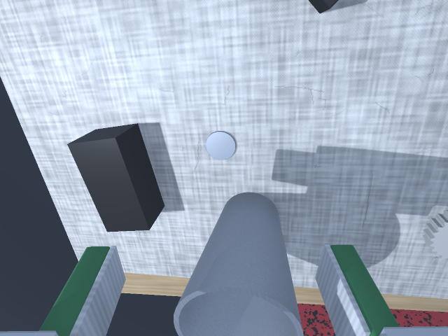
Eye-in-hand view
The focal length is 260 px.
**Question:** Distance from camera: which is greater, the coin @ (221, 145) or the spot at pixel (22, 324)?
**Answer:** The spot at pixel (22, 324).

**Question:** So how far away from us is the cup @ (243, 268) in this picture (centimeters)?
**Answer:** Around 13.6 cm.

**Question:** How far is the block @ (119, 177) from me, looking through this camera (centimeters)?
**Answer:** Around 19.3 cm.

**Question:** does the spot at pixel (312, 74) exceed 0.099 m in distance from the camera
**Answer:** Yes.

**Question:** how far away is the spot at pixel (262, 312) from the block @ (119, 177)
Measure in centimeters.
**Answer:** Around 13.8 cm.

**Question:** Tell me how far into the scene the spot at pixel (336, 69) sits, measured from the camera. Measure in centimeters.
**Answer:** Around 17.0 cm.

